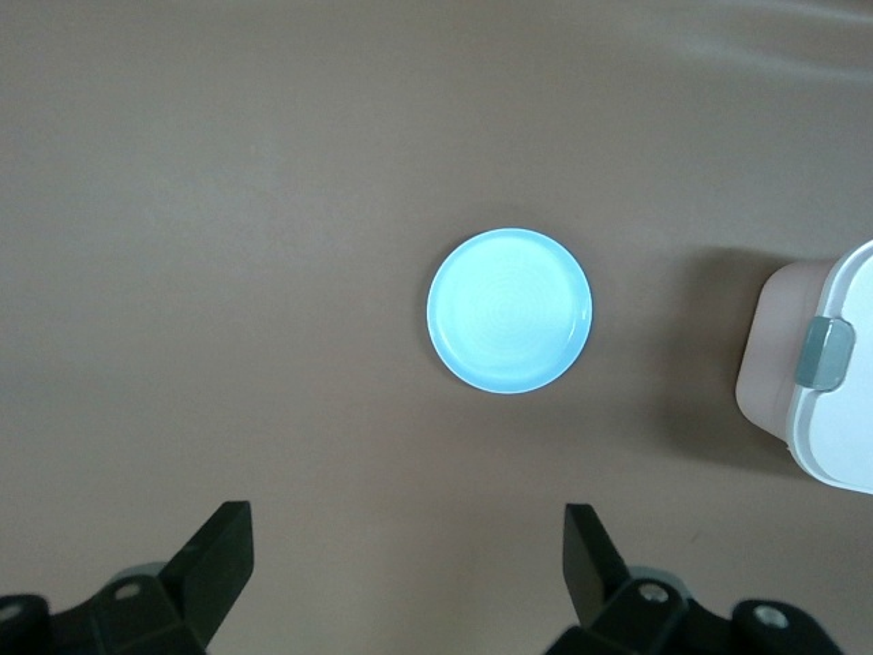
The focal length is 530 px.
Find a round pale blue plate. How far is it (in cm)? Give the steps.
Location: (510, 307)
Edge pixels: (509, 228), (509, 393)
Apparent size = 393 - 228 = 165 px
True size ≈ 18.6 cm
Depth = focal length · true size / apparent size = 530 · 18.6 / 165 = 59.7 cm
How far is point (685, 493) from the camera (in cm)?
64.4
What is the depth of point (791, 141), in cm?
59.7
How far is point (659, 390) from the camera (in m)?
0.627
